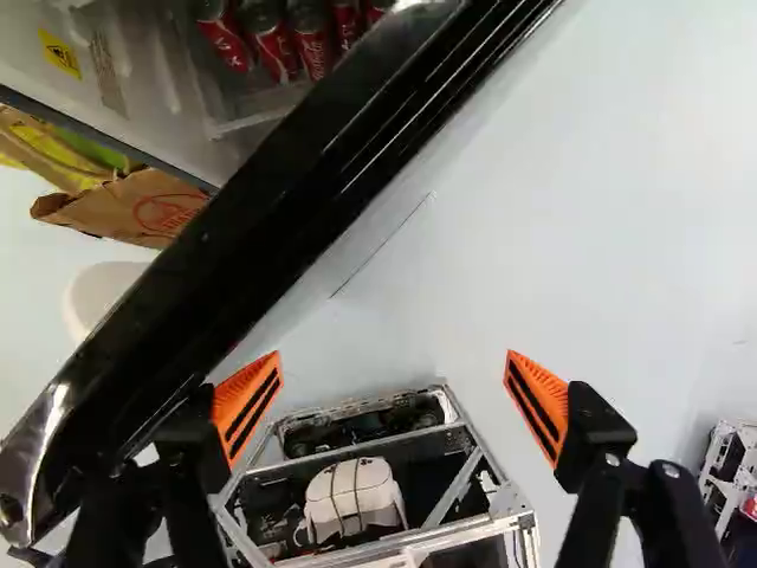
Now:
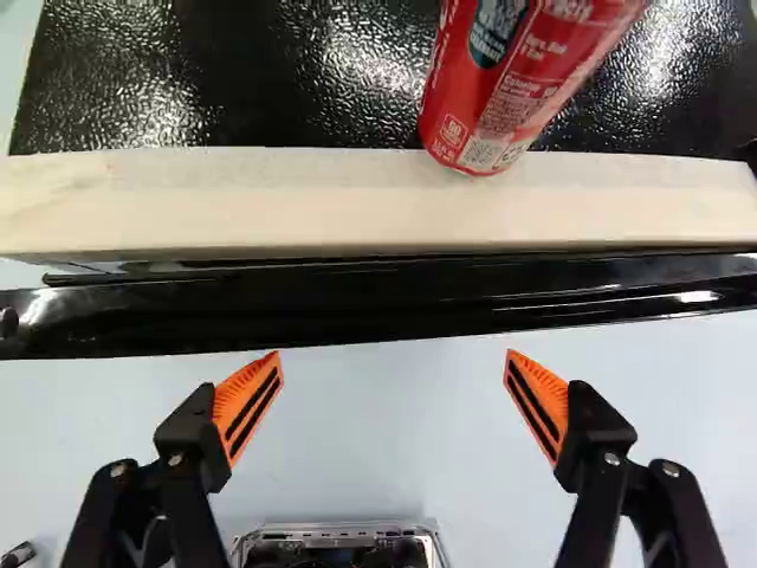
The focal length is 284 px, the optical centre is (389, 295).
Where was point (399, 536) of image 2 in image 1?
[414, 395]
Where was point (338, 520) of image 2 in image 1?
[358, 393]
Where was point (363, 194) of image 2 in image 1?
out of view
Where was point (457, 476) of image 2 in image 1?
[459, 337]
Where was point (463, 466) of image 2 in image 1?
[463, 327]
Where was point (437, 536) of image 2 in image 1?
[446, 387]
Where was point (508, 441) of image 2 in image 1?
[504, 296]
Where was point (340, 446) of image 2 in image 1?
[343, 335]
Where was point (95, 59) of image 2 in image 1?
out of view
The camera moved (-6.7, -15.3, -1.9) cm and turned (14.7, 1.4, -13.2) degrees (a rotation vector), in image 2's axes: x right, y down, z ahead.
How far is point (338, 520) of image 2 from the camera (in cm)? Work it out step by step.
Same point in image 1: (358, 393)
Lens distortion: small
With the camera's turn undone = (358, 393) rotated by (-14.7, -1.4, 13.2) degrees = (313, 472)
Disparity in y = 472 - 520 = -48 px
Pixels from centre = 472 - 295 = 177 px
Depth = (focal length × move down - pixels from centre × move ahead) / disparity = (284 × (-15.3) - 177 × (-1.9)) / (-48) = (-4345.2 - (-336.3)) / (-48) = -4008.9 / (-48) = 83.5 cm
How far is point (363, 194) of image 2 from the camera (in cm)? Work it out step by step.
Same point in image 1: out of view, so can't triangulate
Depth by eye ≈ 14.0 cm
